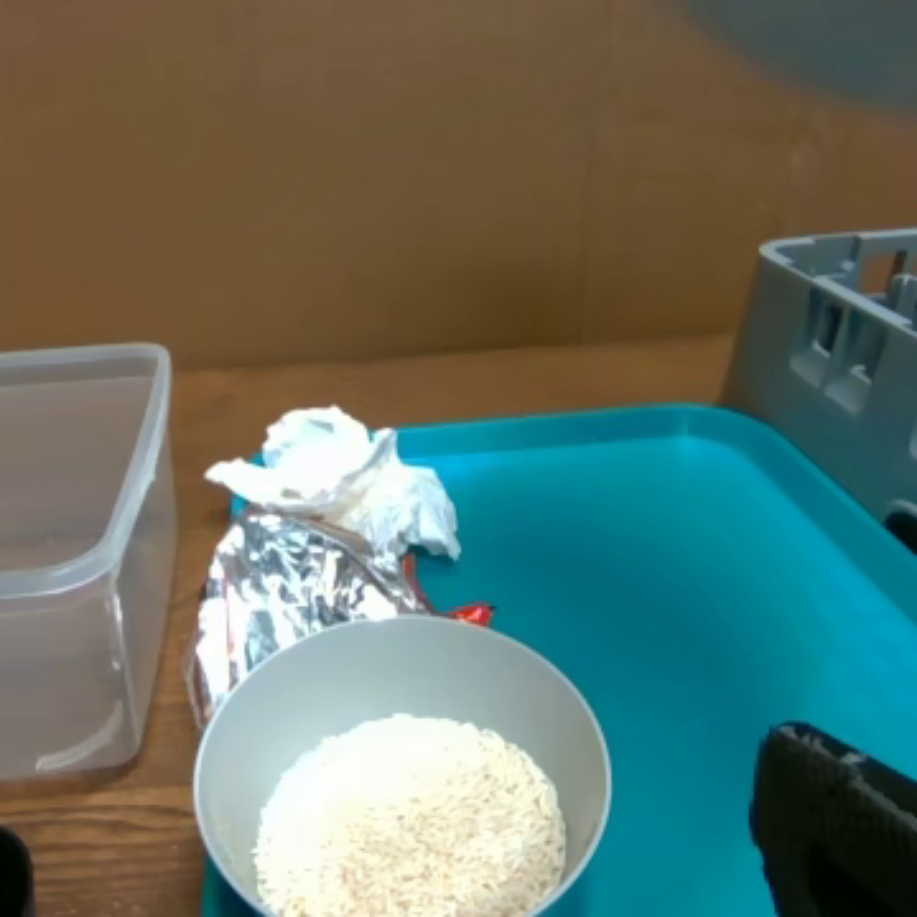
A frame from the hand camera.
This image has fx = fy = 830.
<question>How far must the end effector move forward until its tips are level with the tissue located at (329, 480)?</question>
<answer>roughly 27.4 centimetres</answer>
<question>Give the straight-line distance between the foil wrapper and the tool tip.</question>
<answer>roughly 23.2 centimetres</answer>
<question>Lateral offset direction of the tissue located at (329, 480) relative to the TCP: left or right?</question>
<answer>left</answer>
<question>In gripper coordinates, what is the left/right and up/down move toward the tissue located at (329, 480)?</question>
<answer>left by 1.7 centimetres, down by 10.7 centimetres</answer>
